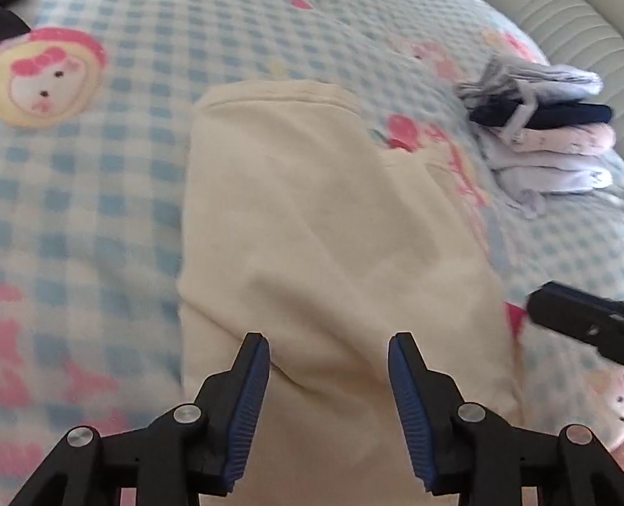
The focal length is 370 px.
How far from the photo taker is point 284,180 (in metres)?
0.157

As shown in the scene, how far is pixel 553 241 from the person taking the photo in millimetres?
364

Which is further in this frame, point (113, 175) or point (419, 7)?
point (419, 7)

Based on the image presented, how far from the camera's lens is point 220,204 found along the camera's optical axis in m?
0.151

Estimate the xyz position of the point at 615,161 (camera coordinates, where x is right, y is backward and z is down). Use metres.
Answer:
(0.569, -0.505, -0.170)

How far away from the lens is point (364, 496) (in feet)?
0.473

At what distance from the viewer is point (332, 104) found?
184mm

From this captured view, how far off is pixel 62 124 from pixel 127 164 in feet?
0.196

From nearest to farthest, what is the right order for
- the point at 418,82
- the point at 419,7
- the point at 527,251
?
the point at 527,251
the point at 418,82
the point at 419,7

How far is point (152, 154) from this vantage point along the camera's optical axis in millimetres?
199

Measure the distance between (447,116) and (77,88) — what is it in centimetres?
40.3

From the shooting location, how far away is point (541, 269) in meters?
0.329

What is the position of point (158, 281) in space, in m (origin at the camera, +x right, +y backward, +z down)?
(-0.073, -0.165, 0.014)

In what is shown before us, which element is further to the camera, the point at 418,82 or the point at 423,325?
the point at 418,82

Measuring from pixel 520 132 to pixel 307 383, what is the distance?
403 millimetres

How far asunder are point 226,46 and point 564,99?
43.5cm

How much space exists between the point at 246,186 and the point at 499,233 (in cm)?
27.4

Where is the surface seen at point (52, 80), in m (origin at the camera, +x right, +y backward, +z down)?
(-0.186, -0.193, -0.121)

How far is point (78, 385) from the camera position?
0.402 ft

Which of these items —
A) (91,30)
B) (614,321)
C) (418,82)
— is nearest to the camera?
(614,321)

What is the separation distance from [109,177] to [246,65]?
0.169 metres

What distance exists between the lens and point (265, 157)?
0.160 metres

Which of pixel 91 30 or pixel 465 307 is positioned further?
pixel 91 30
